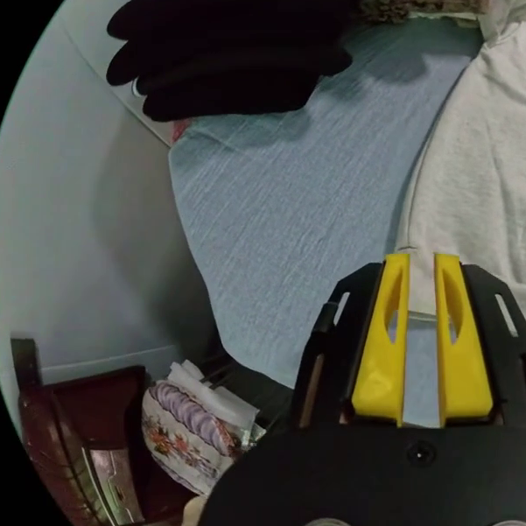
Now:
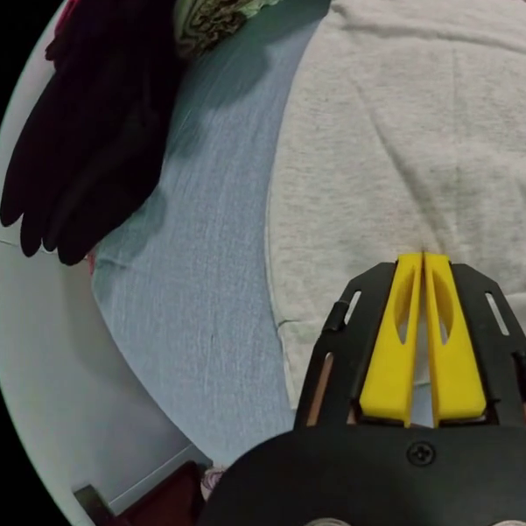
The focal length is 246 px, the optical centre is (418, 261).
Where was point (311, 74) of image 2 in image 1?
[461, 100]
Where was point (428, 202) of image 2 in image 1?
[512, 216]
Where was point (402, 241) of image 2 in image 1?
[493, 230]
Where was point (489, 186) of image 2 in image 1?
out of view
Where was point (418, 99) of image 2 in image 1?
[521, 152]
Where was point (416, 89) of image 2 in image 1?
[521, 145]
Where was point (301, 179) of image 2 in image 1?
[442, 166]
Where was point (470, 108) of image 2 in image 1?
out of view
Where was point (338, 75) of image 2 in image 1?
[477, 110]
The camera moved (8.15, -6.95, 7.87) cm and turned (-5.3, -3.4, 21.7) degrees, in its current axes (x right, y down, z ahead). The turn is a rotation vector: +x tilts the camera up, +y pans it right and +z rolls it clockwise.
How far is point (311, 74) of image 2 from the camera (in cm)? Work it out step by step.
Match in image 1: (461, 100)
Lens distortion: too large to triangulate
Depth: about 17.0 cm
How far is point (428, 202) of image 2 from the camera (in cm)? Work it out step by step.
Match in image 1: (512, 216)
Lens distortion: small
Without the rotation = (512, 216) rotated by (5.3, 3.4, -21.7) degrees = (503, 155)
Disparity in x = 503 - 428 = 75 px
Pixels from centre = 503 - 418 = 85 px
Depth = (focal length * move right - pixels from centre * move ahead) / disparity = (246 * 8.15 - 85 * 7.87) / 75 = (2004.9 - 668.95) / 75 = 1335.95 / 75 = 17.8 cm
